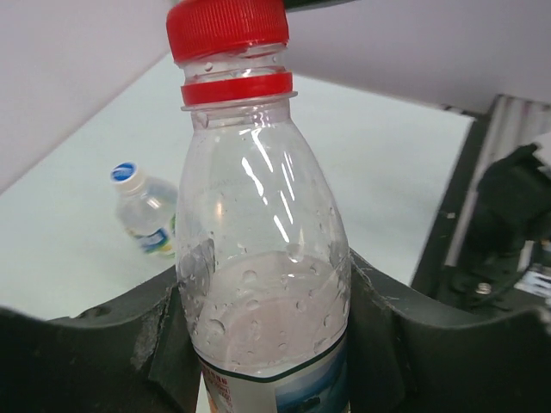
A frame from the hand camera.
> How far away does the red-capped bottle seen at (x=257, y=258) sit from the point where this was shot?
The red-capped bottle seen at (x=257, y=258) has a depth from the camera of 3.4 inches.
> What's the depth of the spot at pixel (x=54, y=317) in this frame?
From where the picture was taken, the spot at pixel (x=54, y=317) is about 18.0 inches away.
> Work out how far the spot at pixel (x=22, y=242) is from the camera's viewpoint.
The spot at pixel (x=22, y=242) has a depth from the camera of 21.2 inches.
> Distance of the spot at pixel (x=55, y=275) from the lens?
The spot at pixel (x=55, y=275) has a depth from the camera of 19.6 inches.
